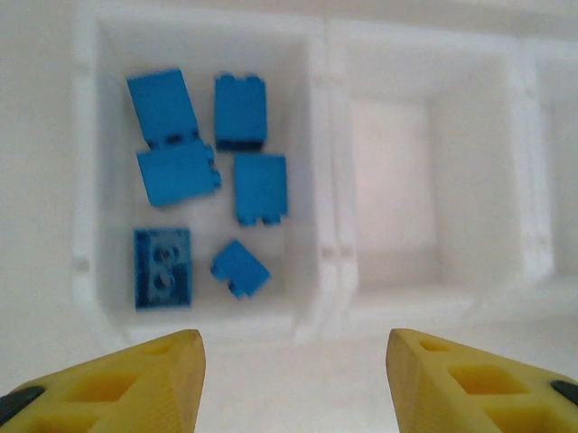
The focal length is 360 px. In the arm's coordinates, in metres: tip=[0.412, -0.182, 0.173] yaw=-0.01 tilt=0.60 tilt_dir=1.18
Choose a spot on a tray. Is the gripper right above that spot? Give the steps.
Tray: at (324, 181)
Going straight down, the gripper lands at: (245, 296)
Gap right in the image ≈ 0.033 m
Gap up in the image ≈ 0.060 m
Image right, in the arm's axes = (cos(yaw), sin(yaw)) = (cos(-0.01), sin(-0.01)) = (1.000, -0.010)
Image up, in the arm's axes = (-sin(yaw), cos(yaw)) = (0.010, 1.000)
Move = gap right × image right + gap up × image up = 0.033 × (1.000, -0.010) + 0.060 × (0.010, 1.000) = (0.034, 0.060) m
Target = tip + move = (0.412, -0.182) + (0.034, 0.060) = (0.446, -0.122) m
Length of the move = √(0.034² + 0.060²) = 0.069 m
Lined up (within 0.02 m)? 0.069 ≥ 0.02, so no
